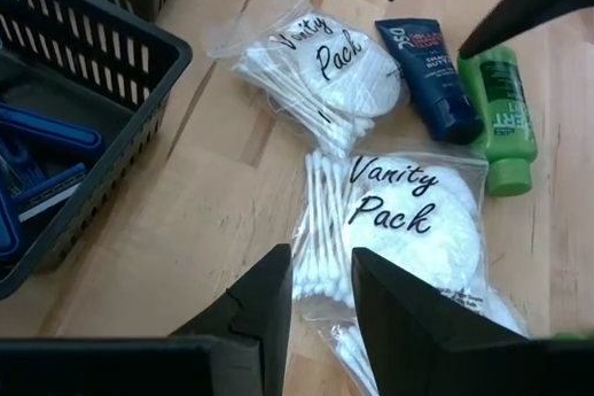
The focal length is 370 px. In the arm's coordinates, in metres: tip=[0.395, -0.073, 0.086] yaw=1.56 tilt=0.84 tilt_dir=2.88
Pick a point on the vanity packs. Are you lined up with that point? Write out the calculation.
Vanity packs: pixel (413, 216)
Where the gripper would land, going straight down: (269, 303)
Gap right in the image ~ 0.057 m
Gap up in the image ~ 0.034 m
Image right, in the arm's axes = (cos(yaw), sin(yaw)) = (cos(1.56), sin(1.56)) = (0.011, 1.000)
Image up, in the arm's axes = (-sin(yaw), cos(yaw)) = (-1.000, 0.011)
Move = gap right * image right + gap up * image up = 0.057 * (0.011, 1.000) + 0.034 * (-1.000, 0.011) = (-0.033, 0.057) m
New position = tip + move = (0.395, -0.073) + (-0.033, 0.057) = (0.362, -0.016) m
Length of the move = sqrt((-0.033)**2 + 0.057**2) = 0.066 m
Lined up (within 0.02 m)? 0.066 >= 0.02, so no
